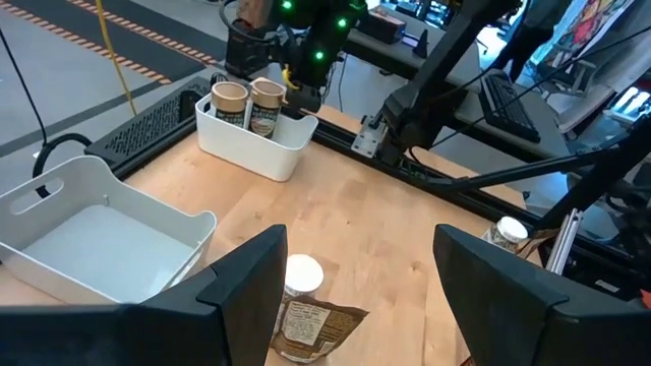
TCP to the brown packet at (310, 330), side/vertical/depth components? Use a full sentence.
The hand-frame displacement from the fingertips to the brown packet at (310, 330) is 2.9 centimetres left, 19.7 centimetres down and 16.8 centimetres forward.
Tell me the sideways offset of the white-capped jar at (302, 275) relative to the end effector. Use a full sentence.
The side offset from the fingertips to the white-capped jar at (302, 275) works out to 3.7 centimetres left.
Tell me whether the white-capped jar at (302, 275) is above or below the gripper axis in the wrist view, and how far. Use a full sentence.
In the gripper's frame, the white-capped jar at (302, 275) sits relative to its pointing line, up or down, at 14.4 centimetres down.
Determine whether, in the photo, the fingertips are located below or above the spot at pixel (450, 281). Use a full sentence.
In the photo, the fingertips are above the spot at pixel (450, 281).
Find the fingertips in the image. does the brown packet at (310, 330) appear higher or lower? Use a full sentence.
The brown packet at (310, 330) is lower in the image.
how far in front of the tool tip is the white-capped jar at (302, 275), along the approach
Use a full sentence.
The white-capped jar at (302, 275) lies ahead of the gripper tips, along the gripper axis, by 18.9 centimetres.
